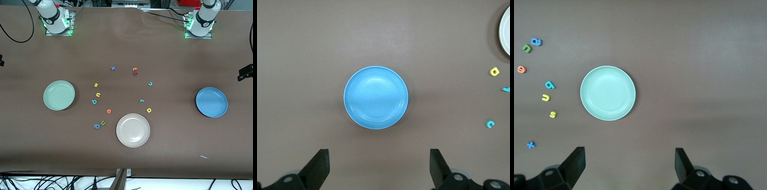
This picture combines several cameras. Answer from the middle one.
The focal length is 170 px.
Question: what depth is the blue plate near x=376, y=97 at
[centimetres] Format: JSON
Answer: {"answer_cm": 54.4}

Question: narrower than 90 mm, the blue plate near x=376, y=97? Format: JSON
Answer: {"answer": false}

